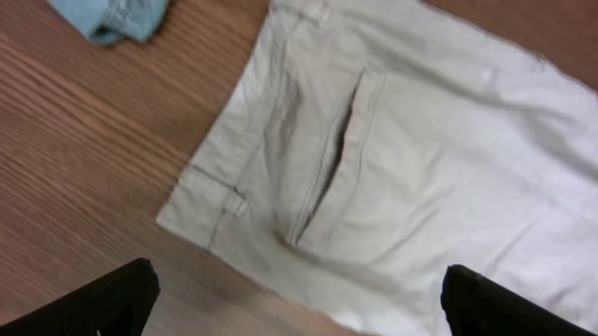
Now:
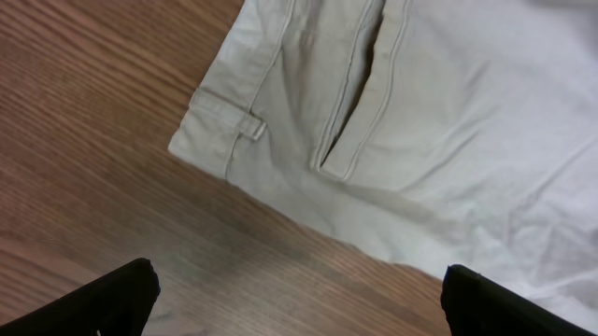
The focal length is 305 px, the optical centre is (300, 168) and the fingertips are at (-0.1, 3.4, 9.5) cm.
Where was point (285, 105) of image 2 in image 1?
[266, 184]
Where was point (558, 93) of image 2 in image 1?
[504, 177]
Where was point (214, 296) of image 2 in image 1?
out of view
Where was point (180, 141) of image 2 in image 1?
[169, 214]
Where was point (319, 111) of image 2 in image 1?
[296, 192]
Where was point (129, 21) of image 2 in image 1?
[130, 102]
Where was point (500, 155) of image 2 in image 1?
[457, 229]
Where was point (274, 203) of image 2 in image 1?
[254, 275]
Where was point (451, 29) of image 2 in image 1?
[411, 122]
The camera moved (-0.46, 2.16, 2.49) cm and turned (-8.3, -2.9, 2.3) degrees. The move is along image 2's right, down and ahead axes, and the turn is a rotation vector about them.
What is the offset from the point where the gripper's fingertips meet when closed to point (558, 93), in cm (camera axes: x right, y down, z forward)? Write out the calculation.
In image 1: (504, 177)
Lens distortion: small
Corrected for the turn = (504, 177) rotated by (8.3, 2.9, -2.3) degrees = (528, 123)
Shift in x = 528 - 558 = -30 px
Pixels from centre = 528 - 300 = 228 px
Depth = (focal length * move right - pixels from centre * move ahead) / shift = (305 * (-0.46) - 228 * 2.49) / (-30) = (-140.3 - 567.72) / (-30) = -708.02 / (-30) = 23.6 cm
Right of the camera: about 20.3 cm
Down from the camera: about -5.9 cm
From the fingertips = (right, down, depth) - fingertips = (20.3, -5.9, 23.6) - (-0.1, 3.4, 9.5) = (20.4, -9.3, 14.1) cm
Between the fingers? no
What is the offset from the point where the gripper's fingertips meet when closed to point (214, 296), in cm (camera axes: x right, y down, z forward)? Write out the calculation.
In image 1: out of view, so can't triangulate
Estimated depth: about 23.2 cm
Right of the camera = (x - centre x) * depth / focal length = (214 - 300) * 23.2 / 305 = -6.5 cm
Down from the camera = (y - centre y) * depth / focal length = (296 - 168) * 23.2 / 305 = 9.7 cm
From the fingertips = (right, down, depth) - fingertips = (-6.5, 9.7, 23.2) - (-0.1, 3.4, 9.5) = (-6.4, 6.3, 13.7) cm
Between the fingers? no
